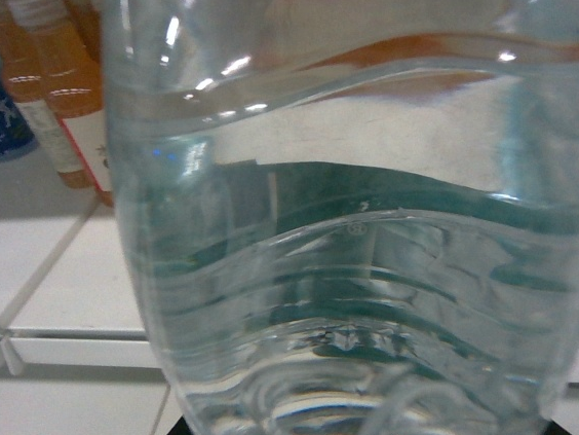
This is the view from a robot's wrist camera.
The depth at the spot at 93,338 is 323 mm.
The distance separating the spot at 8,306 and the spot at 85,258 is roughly 73 mm.
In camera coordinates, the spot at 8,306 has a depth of 349 mm.
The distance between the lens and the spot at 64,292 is 364 mm.
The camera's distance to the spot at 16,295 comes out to 359 mm.
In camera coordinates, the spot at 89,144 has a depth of 391 mm.
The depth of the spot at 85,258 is 397 mm.
